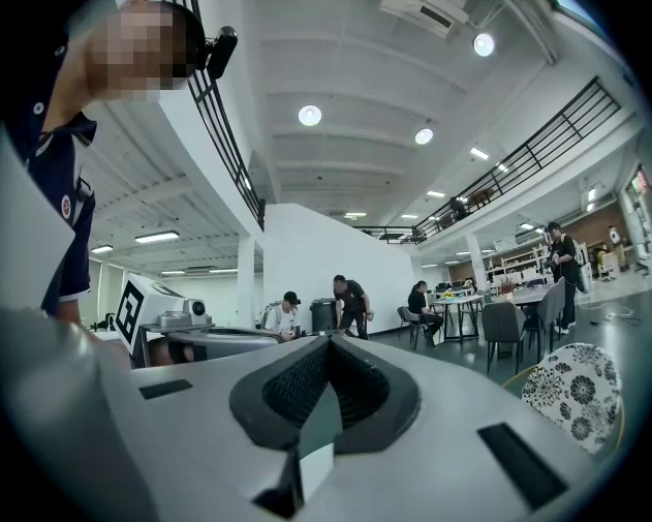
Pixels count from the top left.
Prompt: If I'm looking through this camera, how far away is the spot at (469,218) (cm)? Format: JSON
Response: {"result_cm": 331.5}

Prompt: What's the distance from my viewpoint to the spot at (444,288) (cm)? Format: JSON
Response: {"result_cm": 681.5}

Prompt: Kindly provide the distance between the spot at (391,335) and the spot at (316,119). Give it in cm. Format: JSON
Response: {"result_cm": 522.9}

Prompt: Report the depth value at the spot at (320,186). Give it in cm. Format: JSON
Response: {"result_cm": 600.2}

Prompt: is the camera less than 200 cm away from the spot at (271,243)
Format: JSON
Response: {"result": false}

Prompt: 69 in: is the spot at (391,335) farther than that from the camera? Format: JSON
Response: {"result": true}

